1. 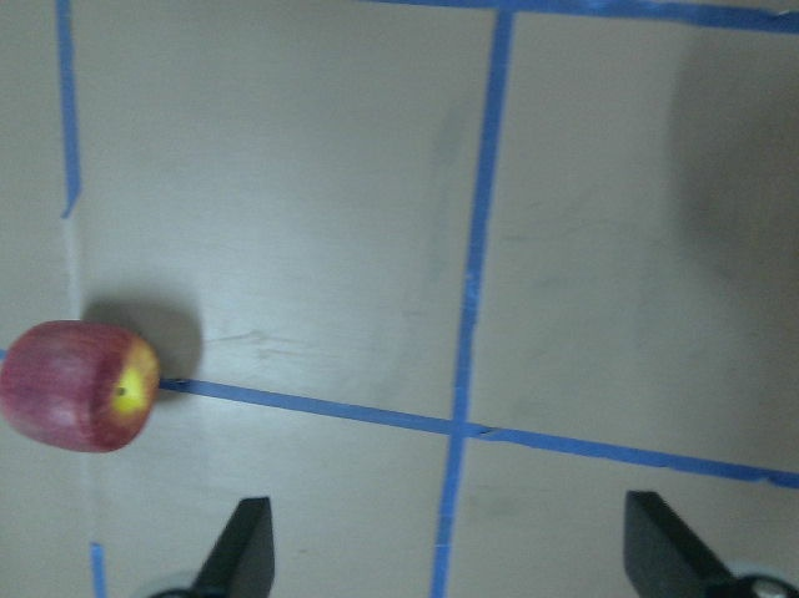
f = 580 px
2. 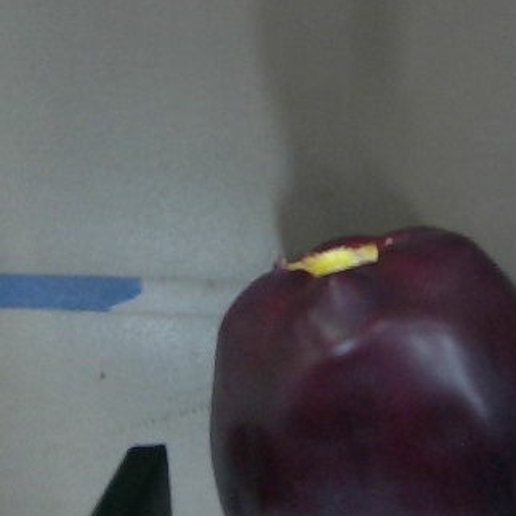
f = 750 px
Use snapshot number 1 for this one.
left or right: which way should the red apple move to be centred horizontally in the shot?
right

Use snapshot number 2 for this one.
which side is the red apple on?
right

